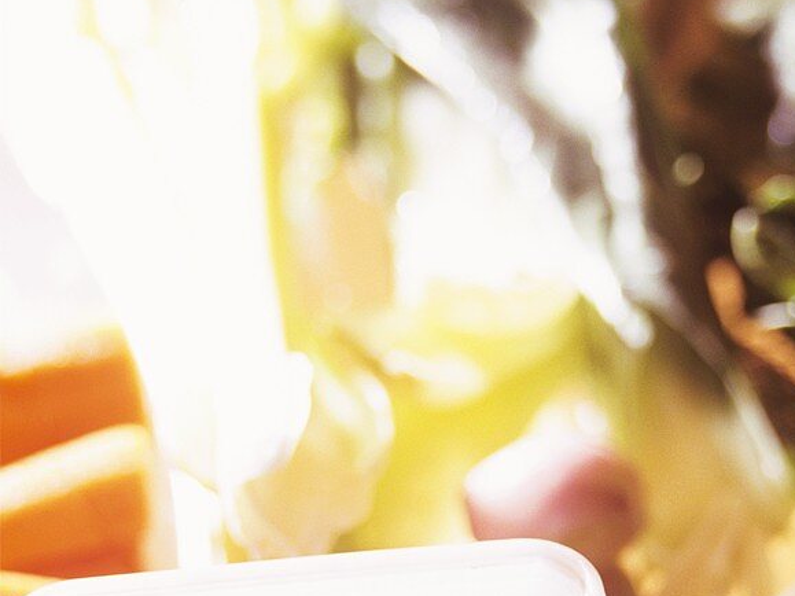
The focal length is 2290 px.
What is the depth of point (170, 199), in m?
0.617
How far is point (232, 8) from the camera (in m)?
0.614
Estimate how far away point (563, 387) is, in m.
0.620
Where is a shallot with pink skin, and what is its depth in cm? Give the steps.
Position in the image: (558, 495)
Edge pixels: (464, 482), (641, 506)
Span in the image = sqrt((641 - 464)**2 + (506 - 482)**2) = 179 px
True span ~ 4.2 cm
Distance from the camera = focal length * true span / span in the image = 2290 * 4.2 / 179 = 53.7 cm
